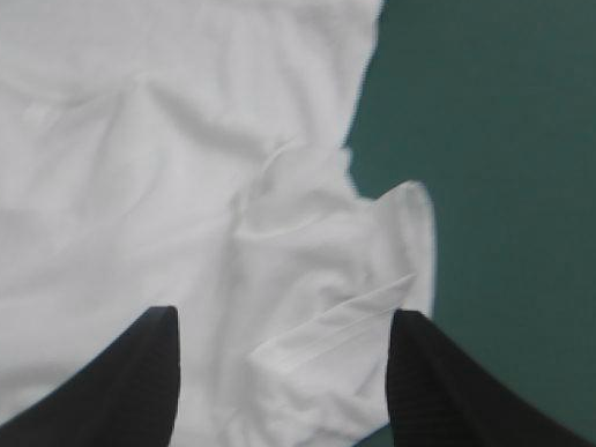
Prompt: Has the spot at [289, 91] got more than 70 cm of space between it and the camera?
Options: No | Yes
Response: No

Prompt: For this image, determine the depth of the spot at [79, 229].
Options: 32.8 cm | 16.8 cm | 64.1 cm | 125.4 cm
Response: 32.8 cm

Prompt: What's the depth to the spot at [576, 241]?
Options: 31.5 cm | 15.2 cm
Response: 31.5 cm

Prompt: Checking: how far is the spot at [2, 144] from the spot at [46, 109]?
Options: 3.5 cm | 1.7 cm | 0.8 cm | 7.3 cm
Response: 3.5 cm

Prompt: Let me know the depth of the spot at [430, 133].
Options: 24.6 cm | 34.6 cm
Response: 34.6 cm

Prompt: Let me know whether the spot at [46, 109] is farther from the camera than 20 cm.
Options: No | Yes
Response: Yes

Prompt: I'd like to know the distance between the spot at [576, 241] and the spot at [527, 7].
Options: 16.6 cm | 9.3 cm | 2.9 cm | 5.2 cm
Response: 16.6 cm

